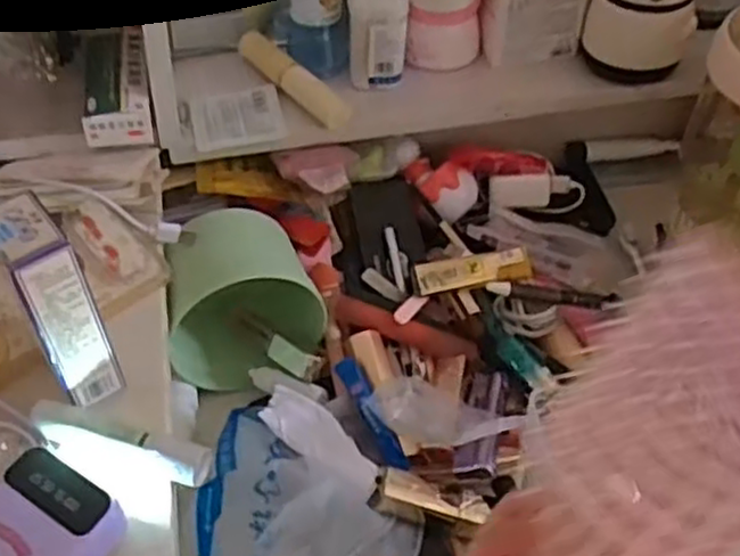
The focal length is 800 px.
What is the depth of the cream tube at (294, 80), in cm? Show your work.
Opposite edges: (242, 35), (346, 124)
Actual size ≈ 10.5 cm
Apparent size = √((346 − 242)² + (124 − 35)²) = 137 px
Distance = focal length × actual size ÷ apparent size = 800 × 10.5 ÷ 137 = 61.3 cm
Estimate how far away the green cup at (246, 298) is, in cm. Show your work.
Opposite edges: (244, 208), (244, 390)
Actual size ≈ 12.3 cm
Apparent size = 390 − 208 = 182 px
Distance = focal length × actual size ÷ apparent size = 800 × 12.3 ÷ 182 = 54.1 cm
